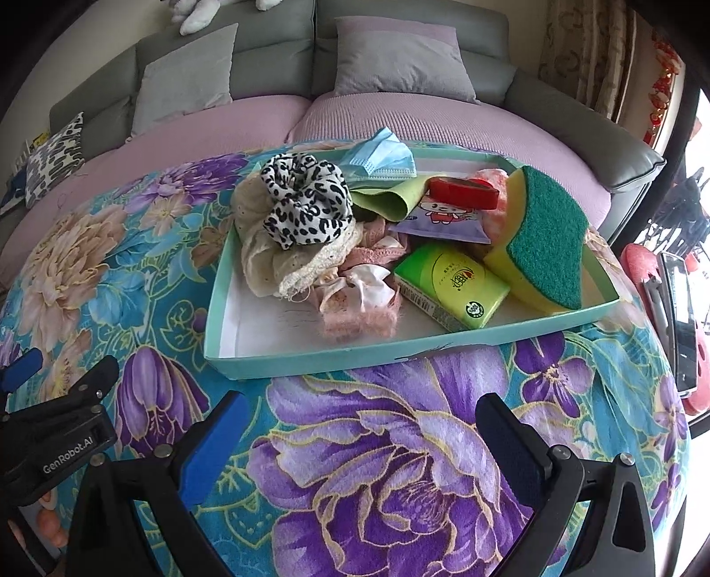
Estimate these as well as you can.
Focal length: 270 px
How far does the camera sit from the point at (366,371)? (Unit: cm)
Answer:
15.6
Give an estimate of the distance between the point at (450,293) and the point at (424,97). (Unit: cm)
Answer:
66.5
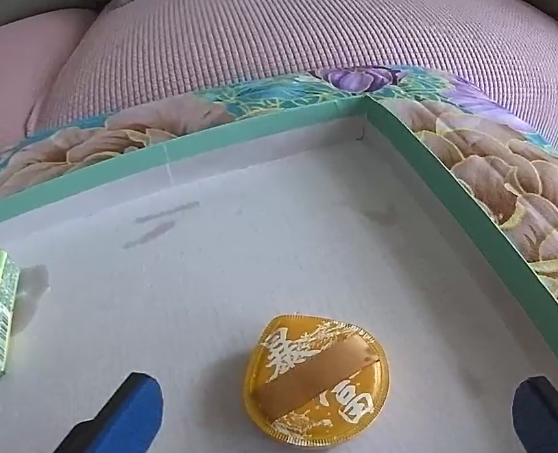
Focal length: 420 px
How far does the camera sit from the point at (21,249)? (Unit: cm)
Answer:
21.7
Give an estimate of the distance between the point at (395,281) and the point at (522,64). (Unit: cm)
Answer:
40.5
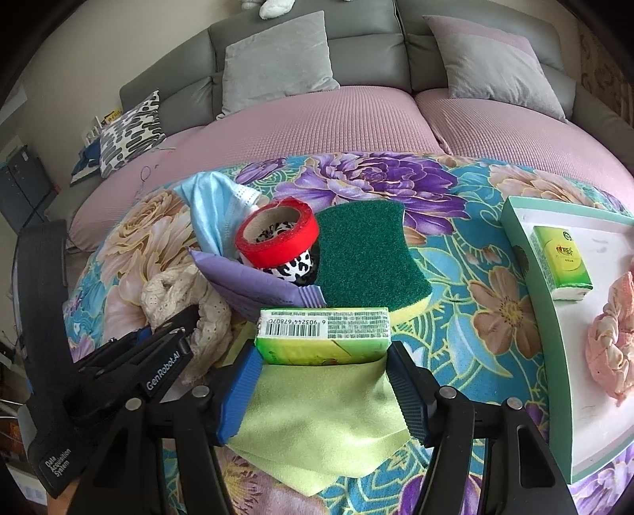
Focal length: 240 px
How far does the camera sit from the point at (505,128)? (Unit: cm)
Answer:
29.8
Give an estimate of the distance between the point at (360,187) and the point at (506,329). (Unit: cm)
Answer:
19.2
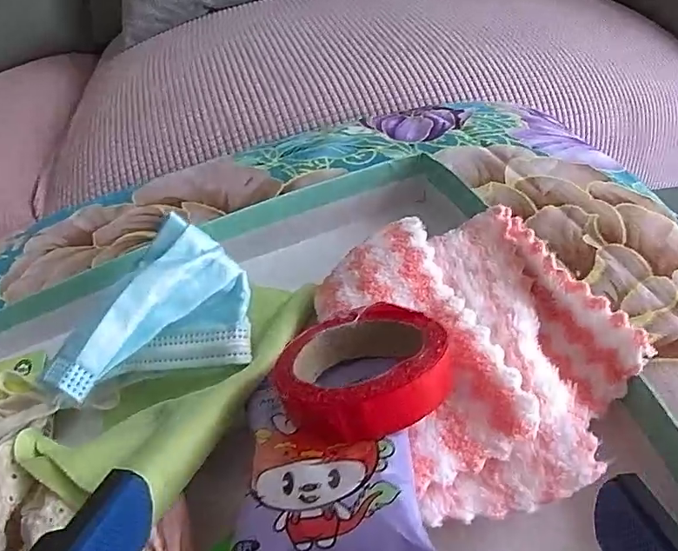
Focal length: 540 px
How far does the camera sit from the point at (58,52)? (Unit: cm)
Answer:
77.4
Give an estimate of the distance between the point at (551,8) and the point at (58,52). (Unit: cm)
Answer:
76.8
